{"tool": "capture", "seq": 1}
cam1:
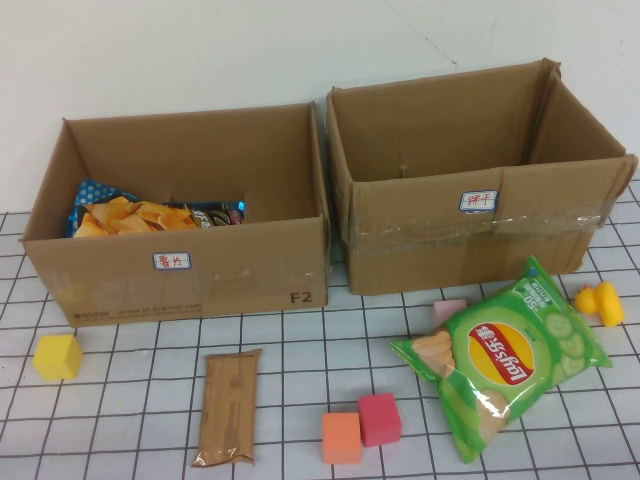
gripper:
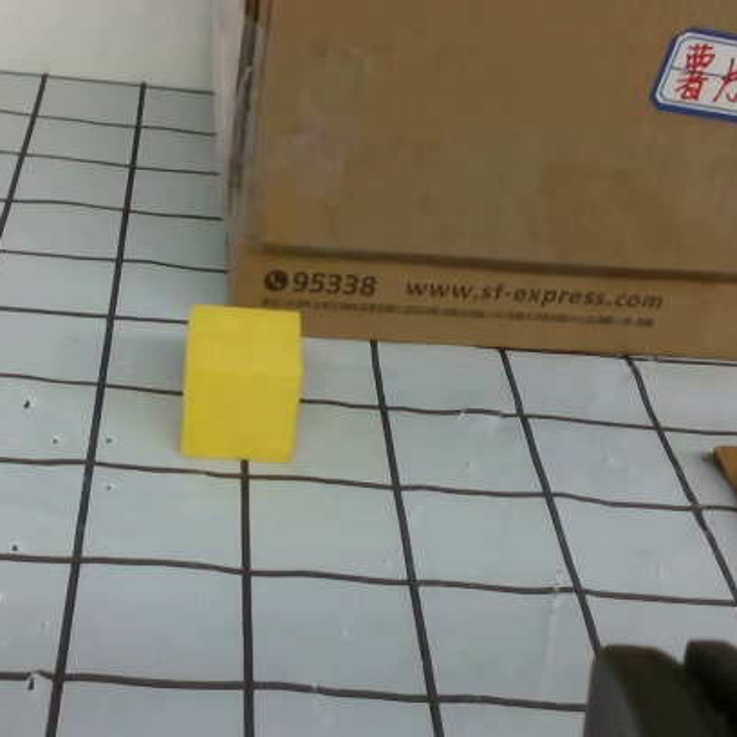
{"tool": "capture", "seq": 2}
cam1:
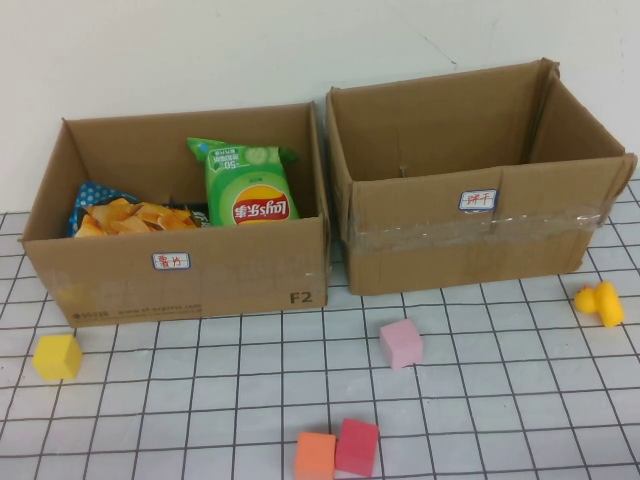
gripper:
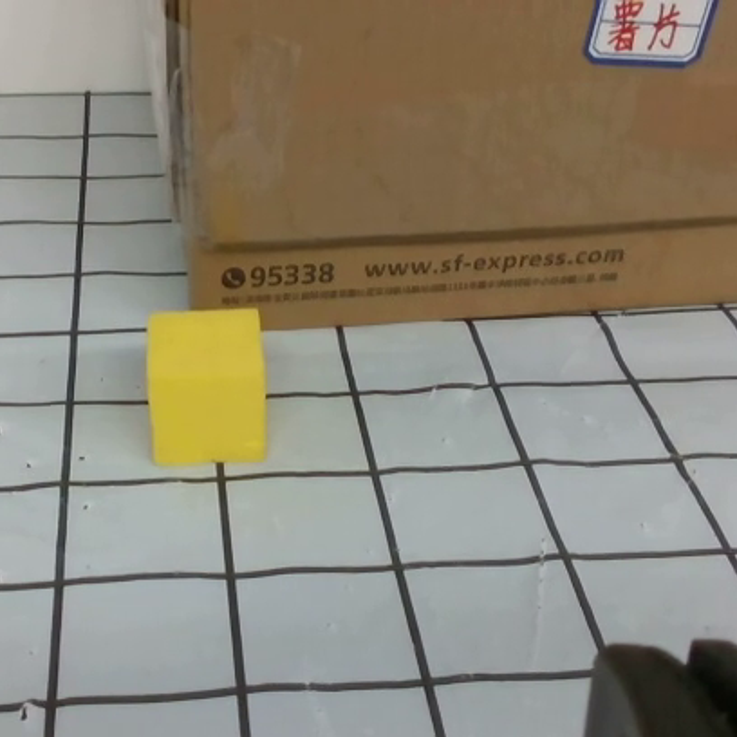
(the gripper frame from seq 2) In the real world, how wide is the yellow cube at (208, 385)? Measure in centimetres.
About 3.5cm across.

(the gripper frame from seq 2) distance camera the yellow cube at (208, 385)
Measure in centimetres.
About 32.8cm from the camera.

